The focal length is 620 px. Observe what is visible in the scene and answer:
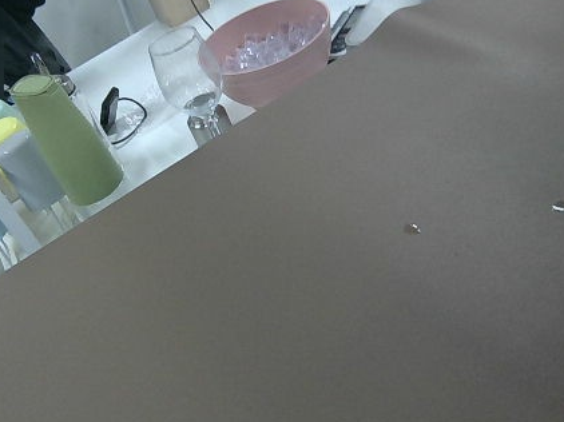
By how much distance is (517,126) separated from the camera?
0.556 m

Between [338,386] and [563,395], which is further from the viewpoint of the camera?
[338,386]

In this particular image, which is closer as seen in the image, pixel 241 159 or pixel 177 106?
pixel 241 159

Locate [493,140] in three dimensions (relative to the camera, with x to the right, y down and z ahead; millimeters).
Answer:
(184, -62, 552)

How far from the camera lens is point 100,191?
0.703m

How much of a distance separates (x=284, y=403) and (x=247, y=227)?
0.184 metres

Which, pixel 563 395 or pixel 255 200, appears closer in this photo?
pixel 563 395

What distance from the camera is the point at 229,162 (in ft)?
2.142

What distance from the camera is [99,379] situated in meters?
0.494

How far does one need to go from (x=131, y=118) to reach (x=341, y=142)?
1.644 feet

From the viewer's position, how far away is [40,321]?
0.566m

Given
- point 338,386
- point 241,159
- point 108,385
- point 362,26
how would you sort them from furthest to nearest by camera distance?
point 362,26 → point 241,159 → point 108,385 → point 338,386

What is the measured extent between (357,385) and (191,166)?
1.084 feet

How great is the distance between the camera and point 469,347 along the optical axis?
1.374 ft

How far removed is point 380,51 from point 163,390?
45.3cm

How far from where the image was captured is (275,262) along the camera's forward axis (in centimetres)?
52.8

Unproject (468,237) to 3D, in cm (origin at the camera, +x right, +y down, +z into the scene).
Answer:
(14.1, 1.9, 48.5)

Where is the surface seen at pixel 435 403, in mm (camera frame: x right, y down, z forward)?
(94, 119, 399)

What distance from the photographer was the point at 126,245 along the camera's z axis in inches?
23.88

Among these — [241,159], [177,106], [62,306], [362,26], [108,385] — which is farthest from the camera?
[362,26]

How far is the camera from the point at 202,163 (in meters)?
0.668

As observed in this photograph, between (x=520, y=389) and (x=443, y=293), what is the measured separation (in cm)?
8.6

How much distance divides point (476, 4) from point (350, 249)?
1.250ft
